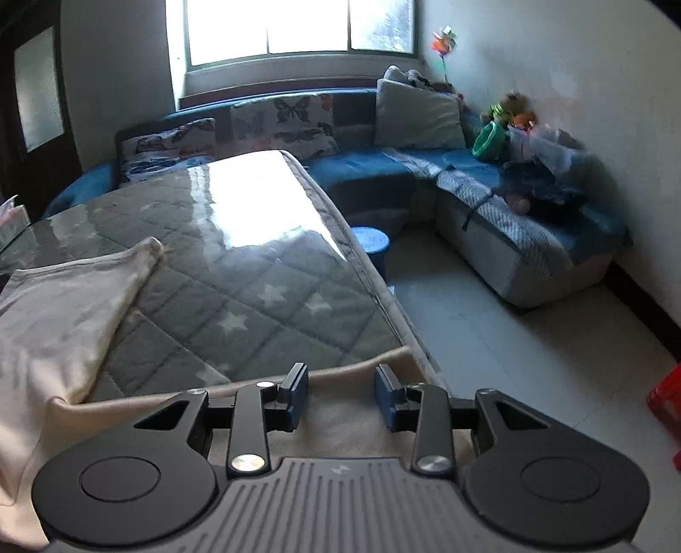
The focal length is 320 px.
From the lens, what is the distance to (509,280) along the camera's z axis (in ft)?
3.630

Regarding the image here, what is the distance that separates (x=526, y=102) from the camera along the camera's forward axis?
143.5cm

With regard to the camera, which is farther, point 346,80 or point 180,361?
point 346,80

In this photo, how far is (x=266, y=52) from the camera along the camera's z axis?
202.6 cm

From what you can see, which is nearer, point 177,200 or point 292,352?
point 292,352

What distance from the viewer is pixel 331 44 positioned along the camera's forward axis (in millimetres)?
2124

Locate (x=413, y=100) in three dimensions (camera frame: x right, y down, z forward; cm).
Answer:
(46.9, -125.6, 172.1)

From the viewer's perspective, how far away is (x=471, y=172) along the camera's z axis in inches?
54.52

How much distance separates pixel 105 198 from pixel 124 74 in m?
1.676

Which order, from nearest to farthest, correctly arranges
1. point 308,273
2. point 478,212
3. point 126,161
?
point 308,273 < point 478,212 < point 126,161

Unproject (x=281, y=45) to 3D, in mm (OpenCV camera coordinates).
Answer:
(-505, -2118, 2025)

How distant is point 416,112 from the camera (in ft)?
5.699

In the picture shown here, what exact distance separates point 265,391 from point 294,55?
2.896 metres

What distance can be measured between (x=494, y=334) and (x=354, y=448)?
1100 mm

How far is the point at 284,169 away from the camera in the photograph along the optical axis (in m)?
0.481

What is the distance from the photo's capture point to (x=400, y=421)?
0.093 metres

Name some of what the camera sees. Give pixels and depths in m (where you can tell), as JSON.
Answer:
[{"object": "blue stool", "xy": [369, 243]}, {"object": "grey quilted table mat", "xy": [255, 297], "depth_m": 0.239}, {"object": "blue sofa", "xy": [489, 204], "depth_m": 1.148}, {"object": "red stool", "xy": [666, 404]}]

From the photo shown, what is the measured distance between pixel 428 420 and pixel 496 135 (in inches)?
72.36
